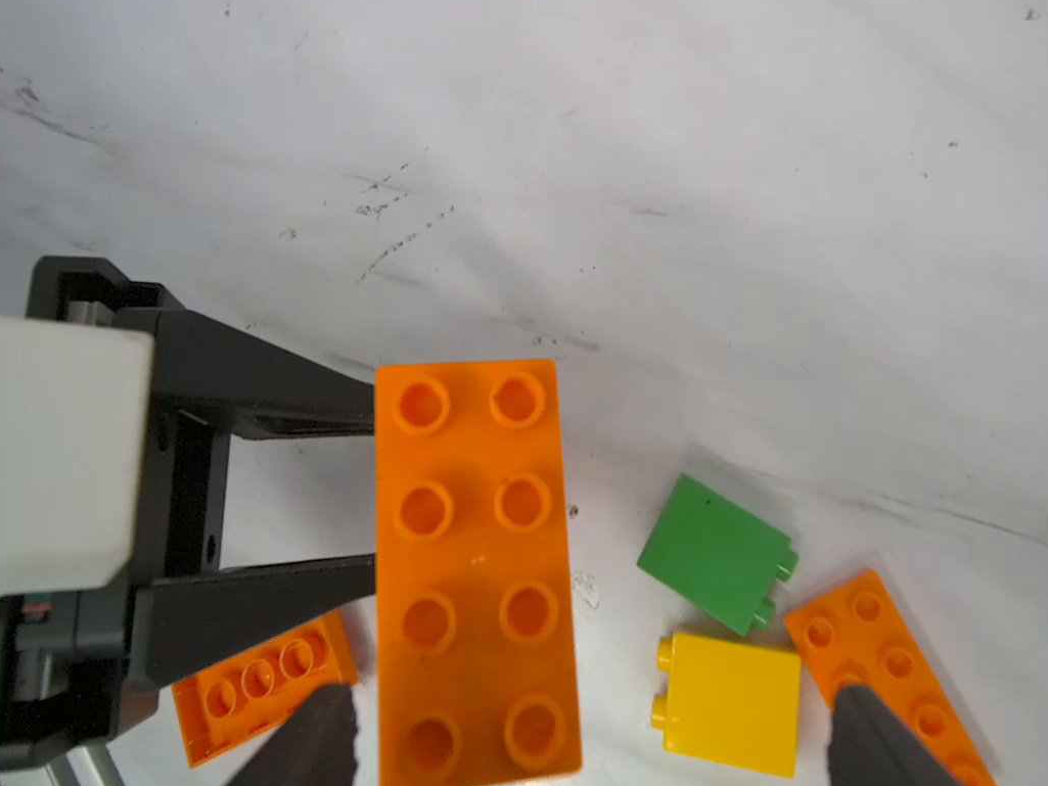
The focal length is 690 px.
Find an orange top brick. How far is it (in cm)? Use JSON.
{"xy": [474, 575], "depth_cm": 10.9}
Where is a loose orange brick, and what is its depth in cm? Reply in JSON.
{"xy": [874, 641], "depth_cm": 20.5}
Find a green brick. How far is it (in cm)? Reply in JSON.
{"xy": [715, 548], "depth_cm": 21.4}
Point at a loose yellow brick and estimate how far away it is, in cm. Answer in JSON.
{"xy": [730, 703], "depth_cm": 20.4}
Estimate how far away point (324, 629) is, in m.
0.237
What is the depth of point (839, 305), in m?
0.237
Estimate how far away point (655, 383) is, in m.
0.244
